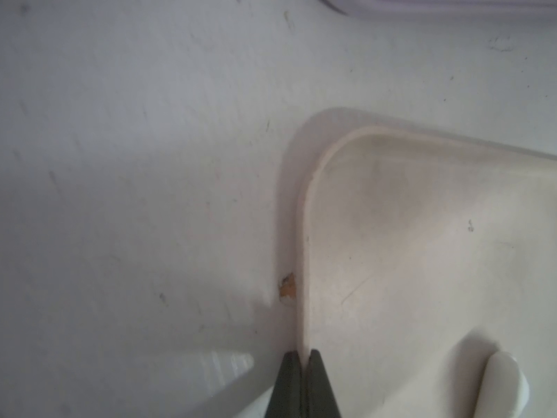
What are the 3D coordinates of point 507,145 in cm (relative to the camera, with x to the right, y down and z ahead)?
(13.9, -3.6, 14.3)

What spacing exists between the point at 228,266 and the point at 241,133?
4.1 centimetres

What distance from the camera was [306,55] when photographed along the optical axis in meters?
0.08

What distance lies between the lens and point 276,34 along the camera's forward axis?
7.2 cm

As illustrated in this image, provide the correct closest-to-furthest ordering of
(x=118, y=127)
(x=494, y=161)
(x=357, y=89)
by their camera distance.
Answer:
(x=118, y=127) < (x=357, y=89) < (x=494, y=161)

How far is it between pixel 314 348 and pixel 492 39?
0.17m

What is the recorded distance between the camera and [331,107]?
84 millimetres

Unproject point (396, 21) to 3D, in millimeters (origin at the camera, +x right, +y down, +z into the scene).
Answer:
(46, -69, 93)

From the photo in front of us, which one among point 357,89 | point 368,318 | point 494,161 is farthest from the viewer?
point 494,161

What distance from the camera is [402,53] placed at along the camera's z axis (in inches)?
3.82

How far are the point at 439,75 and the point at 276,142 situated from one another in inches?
3.57

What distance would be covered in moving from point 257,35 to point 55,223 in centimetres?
7.2

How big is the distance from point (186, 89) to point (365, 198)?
73mm

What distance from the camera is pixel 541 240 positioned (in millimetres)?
182

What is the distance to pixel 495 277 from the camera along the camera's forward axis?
0.522 feet

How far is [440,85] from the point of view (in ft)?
0.36

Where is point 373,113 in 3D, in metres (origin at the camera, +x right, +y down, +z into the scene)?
(0.038, -0.036, 0.094)

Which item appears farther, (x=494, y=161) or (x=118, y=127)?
(x=494, y=161)

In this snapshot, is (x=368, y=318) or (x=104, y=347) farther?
(x=368, y=318)

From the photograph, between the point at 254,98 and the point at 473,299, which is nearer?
the point at 254,98

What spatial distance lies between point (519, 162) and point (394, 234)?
0.392ft

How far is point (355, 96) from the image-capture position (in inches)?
3.48

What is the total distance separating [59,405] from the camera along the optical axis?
61 millimetres
